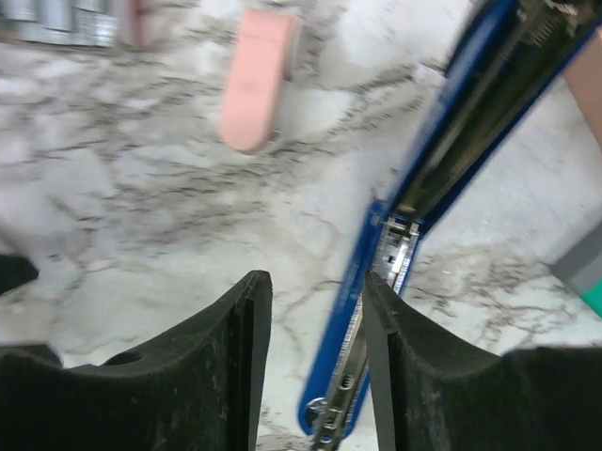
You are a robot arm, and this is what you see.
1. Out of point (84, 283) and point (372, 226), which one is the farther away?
Point (84, 283) is the more distant one.
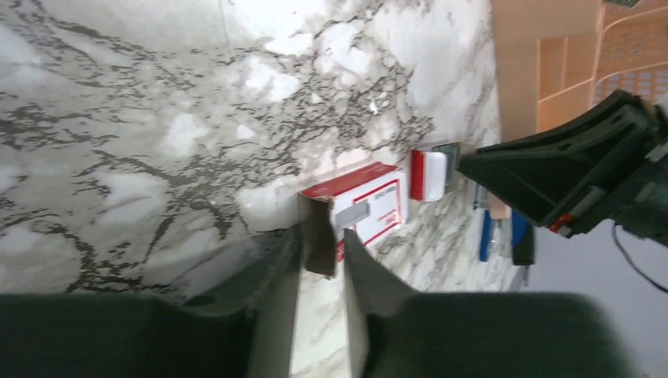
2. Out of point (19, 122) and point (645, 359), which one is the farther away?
Point (645, 359) is the more distant one.
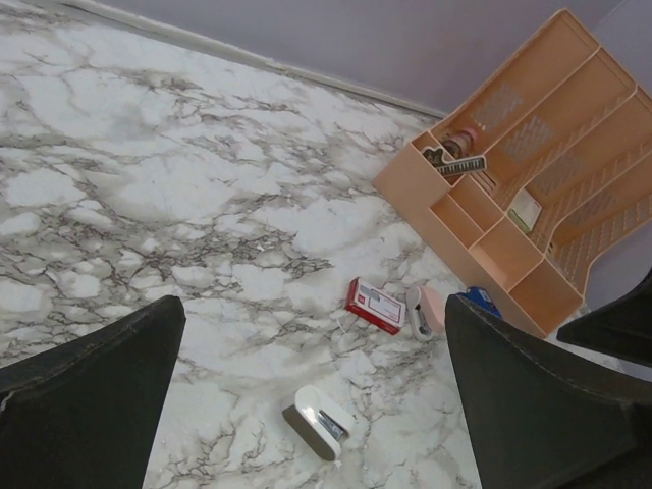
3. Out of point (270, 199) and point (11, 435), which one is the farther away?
Point (270, 199) is the more distant one.
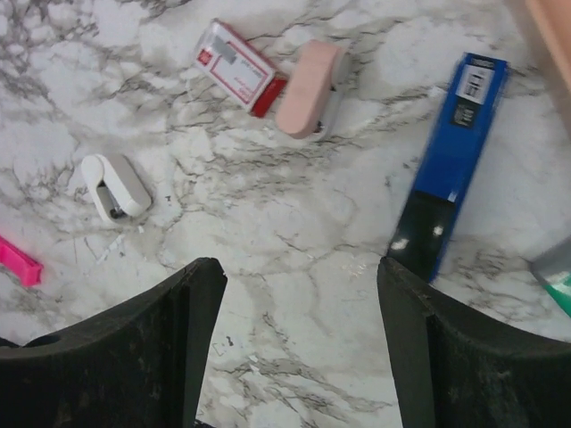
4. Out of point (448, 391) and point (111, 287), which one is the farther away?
Point (111, 287) is the more distant one.
